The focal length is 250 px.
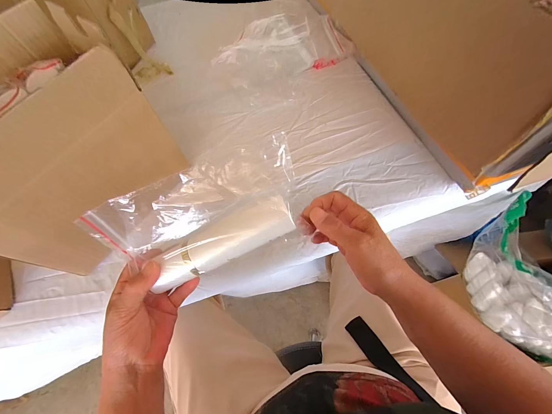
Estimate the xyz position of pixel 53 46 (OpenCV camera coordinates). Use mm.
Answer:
(-277, -200, 314)

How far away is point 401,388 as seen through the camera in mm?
306

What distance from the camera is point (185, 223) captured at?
265 mm

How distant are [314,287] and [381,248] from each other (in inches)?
28.92

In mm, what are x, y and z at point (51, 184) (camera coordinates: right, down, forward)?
(-237, -24, 263)

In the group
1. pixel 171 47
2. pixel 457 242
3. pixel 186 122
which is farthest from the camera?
pixel 457 242

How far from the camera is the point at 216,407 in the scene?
361mm

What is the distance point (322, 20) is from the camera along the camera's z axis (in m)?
0.544

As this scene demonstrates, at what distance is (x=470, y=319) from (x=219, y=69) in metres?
0.583

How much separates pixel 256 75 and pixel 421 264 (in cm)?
86.3

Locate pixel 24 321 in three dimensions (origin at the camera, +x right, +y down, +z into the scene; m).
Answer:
(-0.358, 0.163, 0.353)

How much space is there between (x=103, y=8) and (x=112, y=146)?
0.362 m

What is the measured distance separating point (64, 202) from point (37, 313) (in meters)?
0.203

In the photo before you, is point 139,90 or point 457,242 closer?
point 139,90

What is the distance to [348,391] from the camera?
0.952 ft

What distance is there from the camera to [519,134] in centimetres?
28.1

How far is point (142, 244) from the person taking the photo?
0.879 feet

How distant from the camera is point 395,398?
29.1 centimetres

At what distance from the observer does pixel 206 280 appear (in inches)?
14.21

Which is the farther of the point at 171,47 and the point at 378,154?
the point at 171,47

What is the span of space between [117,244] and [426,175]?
1.454ft

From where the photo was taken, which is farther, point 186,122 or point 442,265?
point 442,265

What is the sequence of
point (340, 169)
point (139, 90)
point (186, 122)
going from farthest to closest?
point (186, 122), point (340, 169), point (139, 90)
